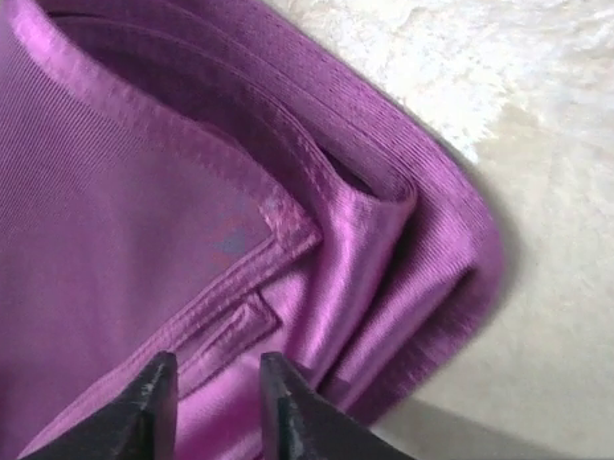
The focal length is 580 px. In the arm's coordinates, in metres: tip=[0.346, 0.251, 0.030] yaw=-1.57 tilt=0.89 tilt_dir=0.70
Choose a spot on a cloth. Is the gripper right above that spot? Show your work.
Cloth: at (211, 212)
Going straight down, the gripper lands at: (230, 357)
Error right in the picture ≈ -0.004 m
Error up in the picture ≈ 0.039 m
Picture right, in the arm's axes = (cos(yaw), sin(yaw)) = (cos(-1.57), sin(-1.57)) = (0.001, -1.000)
Picture up, in the arm's axes = (-sin(yaw), cos(yaw)) = (1.000, 0.001)
Move = error right × picture right + error up × picture up = -0.004 × (0.001, -1.000) + 0.039 × (1.000, 0.001) = (0.039, 0.004) m
Target = tip + move = (0.346, 0.251) + (0.039, 0.004) = (0.385, 0.255) m
Distance to move = √(0.039² + 0.004²) = 0.039 m
Lined up (within 0.02 m)? 0.039 ≥ 0.02, so no
